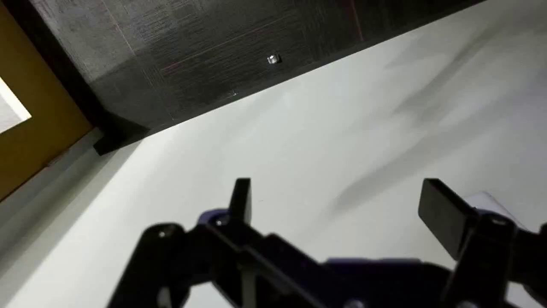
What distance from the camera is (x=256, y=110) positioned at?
3.379 ft

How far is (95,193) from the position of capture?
1005 millimetres

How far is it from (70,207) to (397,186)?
39.34 inches

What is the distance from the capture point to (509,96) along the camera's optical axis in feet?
1.749

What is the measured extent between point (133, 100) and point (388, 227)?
3.937 ft

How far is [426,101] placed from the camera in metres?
0.629

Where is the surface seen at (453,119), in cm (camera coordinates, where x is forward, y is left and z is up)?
(54.3, -30.8, 6.2)

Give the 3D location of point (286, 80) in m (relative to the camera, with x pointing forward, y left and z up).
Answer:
(1.203, -0.041, 0.289)

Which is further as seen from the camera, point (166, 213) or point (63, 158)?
point (63, 158)

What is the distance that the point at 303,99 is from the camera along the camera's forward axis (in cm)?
93.9

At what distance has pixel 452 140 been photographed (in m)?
0.501

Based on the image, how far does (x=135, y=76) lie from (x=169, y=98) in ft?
0.492

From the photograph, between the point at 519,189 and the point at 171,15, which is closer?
the point at 519,189

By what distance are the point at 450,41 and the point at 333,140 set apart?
0.476 metres

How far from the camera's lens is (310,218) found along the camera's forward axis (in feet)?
1.582

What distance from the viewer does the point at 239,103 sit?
1.180m

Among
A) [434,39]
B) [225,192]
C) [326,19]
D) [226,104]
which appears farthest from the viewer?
[226,104]

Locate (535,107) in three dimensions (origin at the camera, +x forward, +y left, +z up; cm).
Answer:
(48.9, -40.5, 7.5)

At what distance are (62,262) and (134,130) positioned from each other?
0.759 m

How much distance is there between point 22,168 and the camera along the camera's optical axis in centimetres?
108.9

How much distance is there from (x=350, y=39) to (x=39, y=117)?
1207mm

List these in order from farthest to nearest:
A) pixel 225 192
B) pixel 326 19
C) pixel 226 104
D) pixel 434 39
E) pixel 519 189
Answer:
1. pixel 226 104
2. pixel 326 19
3. pixel 434 39
4. pixel 225 192
5. pixel 519 189
